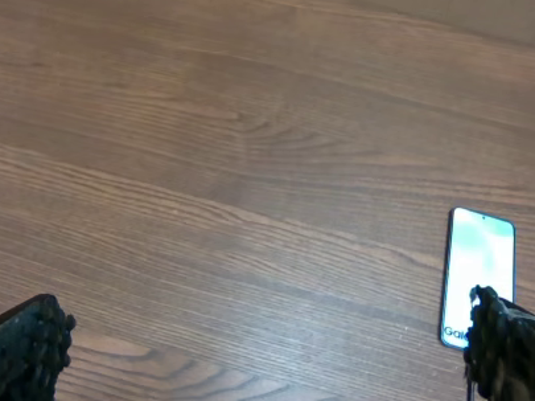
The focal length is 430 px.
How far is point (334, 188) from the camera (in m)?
0.507
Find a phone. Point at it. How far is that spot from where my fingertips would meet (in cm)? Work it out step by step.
Where the fingertips would meet: at (267, 315), depth: about 9.5 cm
Phone: at (480, 234), depth: about 49.2 cm
Ahead = object depth - fingertip depth = 49.2 - 9.5 = 39.7 cm
Right of the fingertips: about 24.1 cm
Down from the fingertips: about 4.8 cm
Total distance = sqrt(ahead^2 + right^2 + down^2) = sqrt(39.7^2 + 24.1^2 + 4.8^2) = 46.7 cm
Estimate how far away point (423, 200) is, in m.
0.512
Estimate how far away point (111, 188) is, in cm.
47.7
